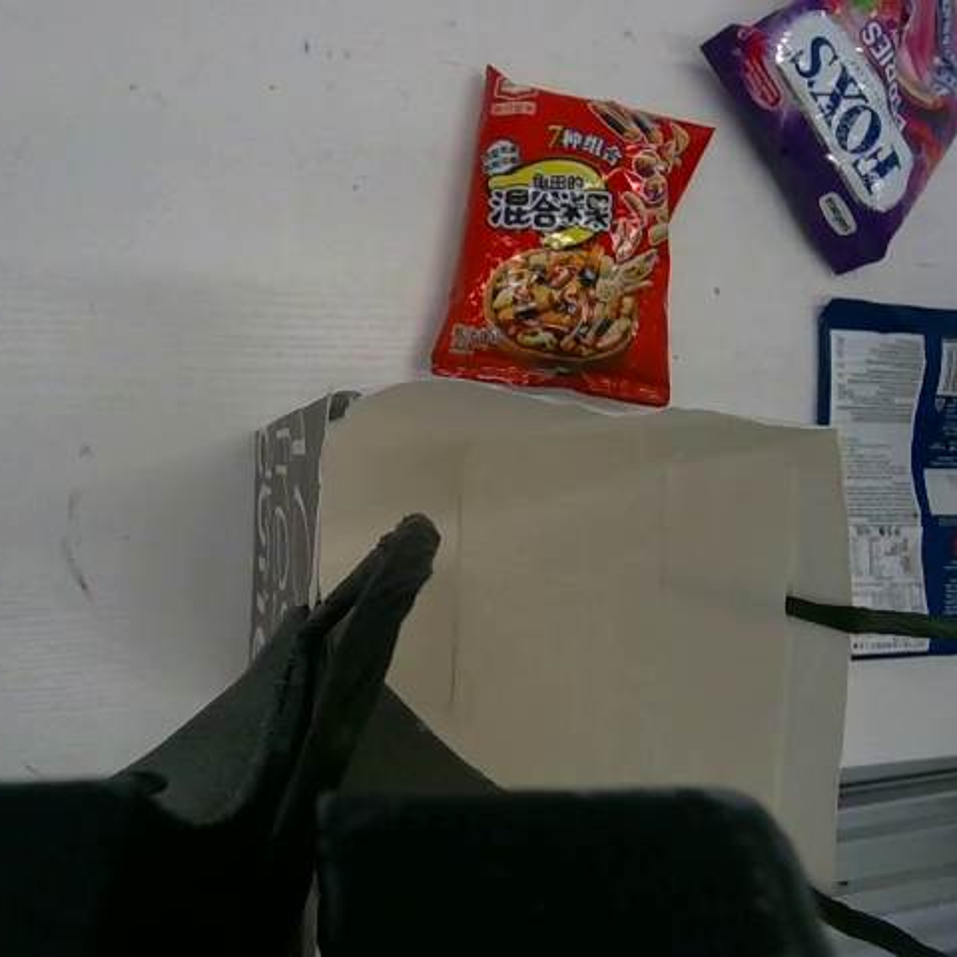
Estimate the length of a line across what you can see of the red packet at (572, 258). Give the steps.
True size: about 12.5 cm
Endpoints: (548, 385), (603, 101)
Size in the image = sqrt((603 - 548)^2 + (385 - 101)^2) = 289 px
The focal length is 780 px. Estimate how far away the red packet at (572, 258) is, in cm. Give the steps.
Depth = focal length * true size / size in the image = 780 * 12.5 / 289 = 33.7 cm
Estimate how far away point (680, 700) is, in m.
0.18
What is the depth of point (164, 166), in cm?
32.7
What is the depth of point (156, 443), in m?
0.33
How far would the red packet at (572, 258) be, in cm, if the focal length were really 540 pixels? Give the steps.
Depth = focal length * true size / size in the image = 540 * 12.5 / 289 = 23.4 cm
